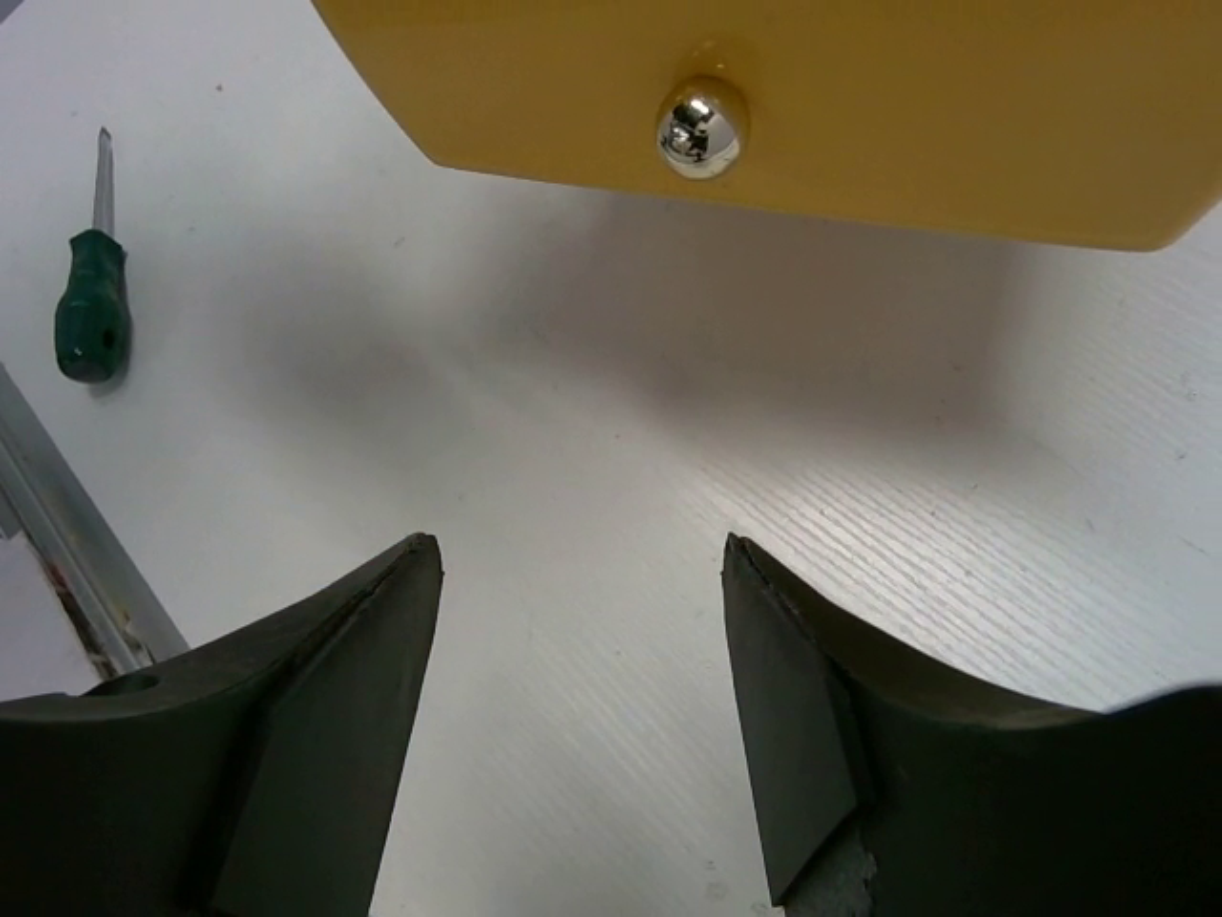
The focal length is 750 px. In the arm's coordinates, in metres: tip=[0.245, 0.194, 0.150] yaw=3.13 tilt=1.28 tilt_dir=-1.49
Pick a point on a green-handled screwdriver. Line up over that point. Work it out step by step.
Green-handled screwdriver: pixel (90, 314)
Where the gripper would land: (695, 649)
Gap right in the picture ≈ -0.311 m
Gap up in the picture ≈ 0.177 m
Picture right, in the arm's axes = (cos(yaw), sin(yaw)) = (cos(3.13), sin(3.13)) = (-1.000, 0.012)
Picture up, in the arm's axes = (-sin(yaw), cos(yaw)) = (-0.012, -1.000)
Move = gap right × picture right + gap up × picture up = -0.311 × (-1.000, 0.012) + 0.177 × (-0.012, -1.000) = (0.309, -0.181) m
Goal = tip + move = (0.245, 0.194) + (0.309, -0.181) = (0.554, 0.013) m
Distance to move = √(0.309² + (-0.181)²) = 0.358 m
Lined up before the move (within 0.02 m)? 0.358 ≥ 0.02, so no
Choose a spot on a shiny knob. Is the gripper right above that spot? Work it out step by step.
Shiny knob: pixel (701, 123)
Where the gripper would land: (695, 649)
Gap right in the picture ≈ 0.029 m
Gap up in the picture ≈ 0.098 m
Picture right, in the arm's axes = (cos(yaw), sin(yaw)) = (cos(3.13), sin(3.13)) = (-1.000, 0.012)
Picture up, in the arm's axes = (-sin(yaw), cos(yaw)) = (-0.012, -1.000)
Move = gap right × picture right + gap up × picture up = 0.029 × (-1.000, 0.012) + 0.098 × (-0.012, -1.000) = (-0.030, -0.098) m
Goal = tip + move = (0.245, 0.194) + (-0.030, -0.098) = (0.215, 0.096) m
Distance to move = √((-0.030)² + (-0.098)²) = 0.102 m
Lined up (within 0.02 m)? 0.102 ≥ 0.02, so no
